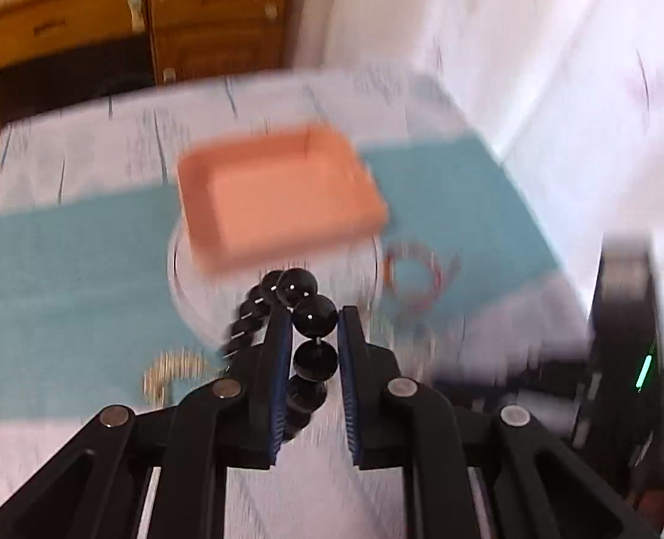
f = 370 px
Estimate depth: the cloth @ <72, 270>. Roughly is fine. 30 centimeters.
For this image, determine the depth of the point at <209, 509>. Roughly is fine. 5 centimeters.
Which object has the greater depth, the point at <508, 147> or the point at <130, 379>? The point at <508, 147>.
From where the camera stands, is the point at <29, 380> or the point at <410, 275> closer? The point at <29, 380>.
